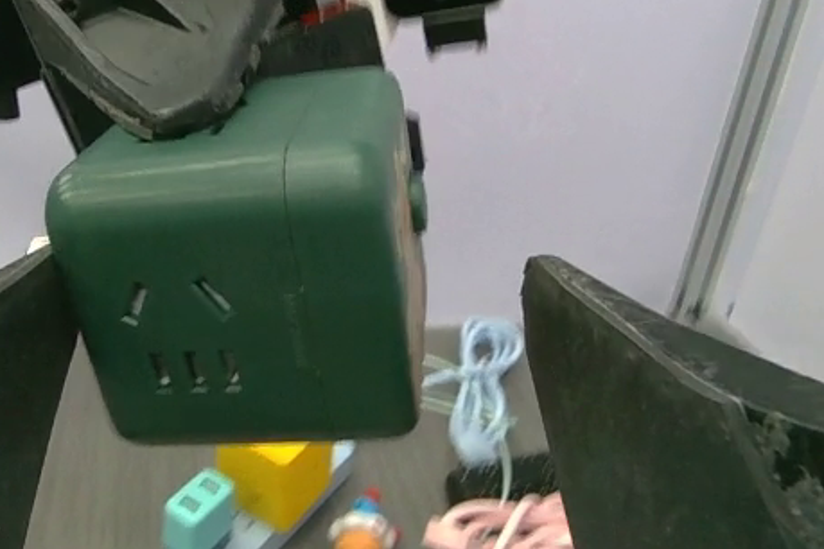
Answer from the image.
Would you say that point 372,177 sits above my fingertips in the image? yes
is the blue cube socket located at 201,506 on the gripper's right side no
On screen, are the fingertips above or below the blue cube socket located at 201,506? above
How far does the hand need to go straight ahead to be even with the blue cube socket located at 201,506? 5.8 centimeters
